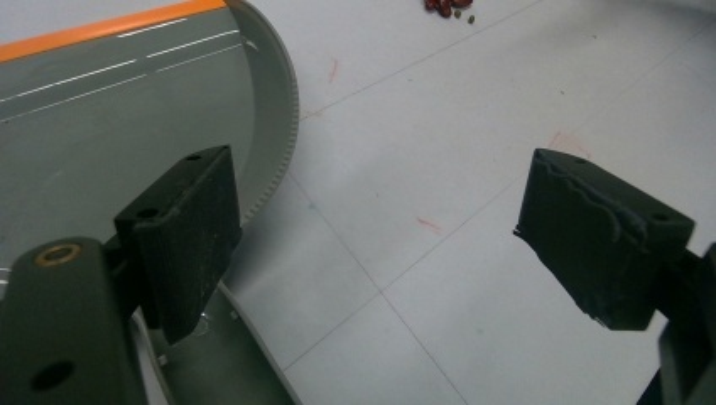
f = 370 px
Input: The point at 402,51 and the point at 461,270: which one is nearer to the camera?
Output: point at 461,270
Input: Now find how far the point at 119,350 is from the point at 27,17. (Unit: m) Number only.
Output: 0.217
Input: Measure how far the point at 417,129 and the point at 380,105 are from each other. (Unit: m) Number only.
Output: 0.024
Input: what is distance of the point at 27,17 to the camera
(Unit: m) Number only.
Output: 0.181
Input: Camera distance of the point at 417,129? (Unit: m) Number only.
Output: 0.202
Input: Which of these two is further from the camera: the point at 245,179, the point at 119,350?
Output: point at 245,179
Input: Camera-to-point at 380,105 range? (Unit: m) Number only.
Output: 0.203
Input: In the actual world, the point at 461,270 is how far from the point at 402,51? (Unit: m) Number only.
Output: 0.137
